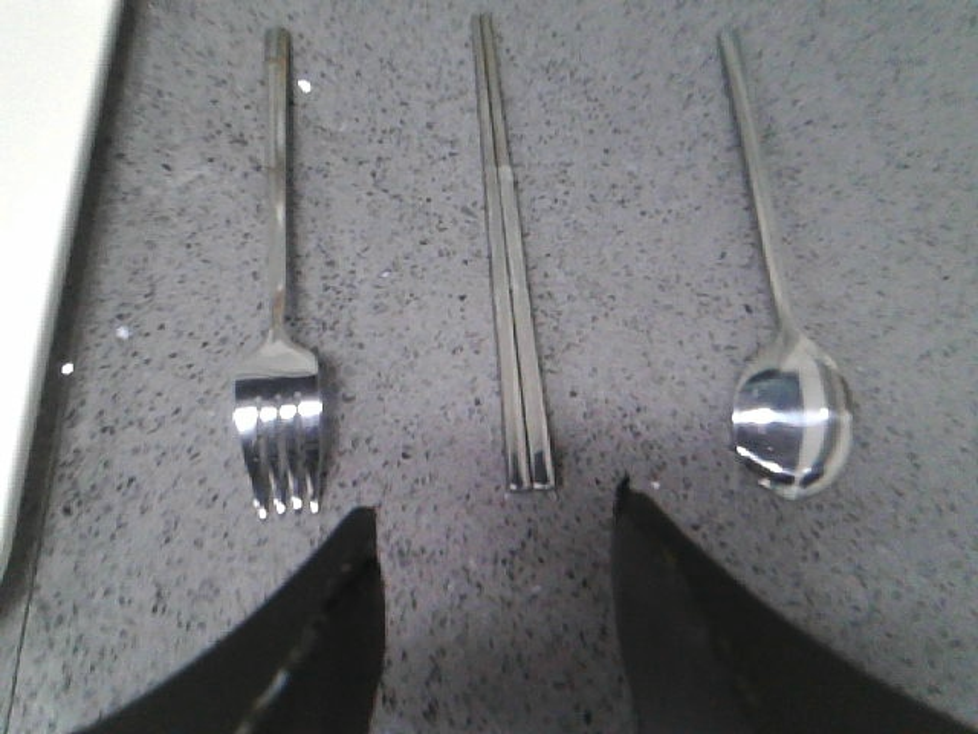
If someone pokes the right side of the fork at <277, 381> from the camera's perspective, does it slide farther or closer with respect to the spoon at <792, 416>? farther
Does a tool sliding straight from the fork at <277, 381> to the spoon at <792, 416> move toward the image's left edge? no
